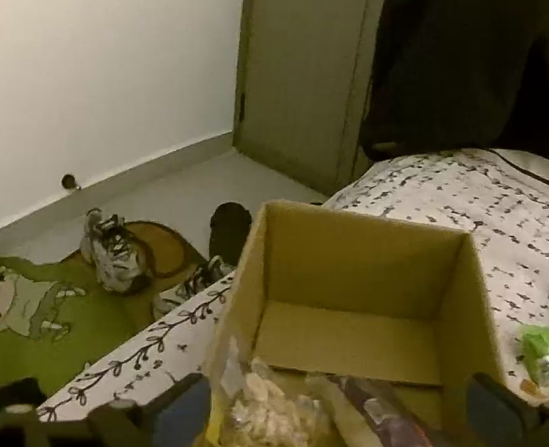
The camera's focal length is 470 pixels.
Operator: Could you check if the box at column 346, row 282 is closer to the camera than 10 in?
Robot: no
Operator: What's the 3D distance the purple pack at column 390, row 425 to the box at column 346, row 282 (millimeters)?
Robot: The distance is about 152 mm.
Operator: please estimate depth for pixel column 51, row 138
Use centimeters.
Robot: Depth: 116.3 cm.
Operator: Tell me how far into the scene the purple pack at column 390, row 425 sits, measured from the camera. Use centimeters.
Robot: 22.5 cm, roughly.
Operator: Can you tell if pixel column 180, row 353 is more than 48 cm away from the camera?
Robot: no
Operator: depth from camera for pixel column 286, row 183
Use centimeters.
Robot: Its depth is about 154.6 cm.
